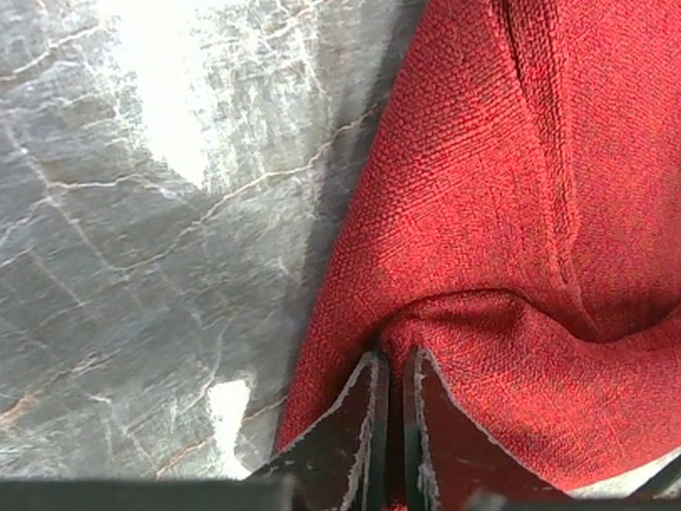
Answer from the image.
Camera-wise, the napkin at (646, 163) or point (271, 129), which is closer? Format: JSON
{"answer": "point (271, 129)"}
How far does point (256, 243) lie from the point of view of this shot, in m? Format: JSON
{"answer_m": 0.126}
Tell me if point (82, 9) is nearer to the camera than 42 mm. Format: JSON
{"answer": false}
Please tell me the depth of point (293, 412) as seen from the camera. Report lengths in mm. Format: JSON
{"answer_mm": 143}
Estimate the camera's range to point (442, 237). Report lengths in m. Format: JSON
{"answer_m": 0.142}
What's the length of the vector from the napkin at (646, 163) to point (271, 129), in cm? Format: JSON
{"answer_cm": 12.4}
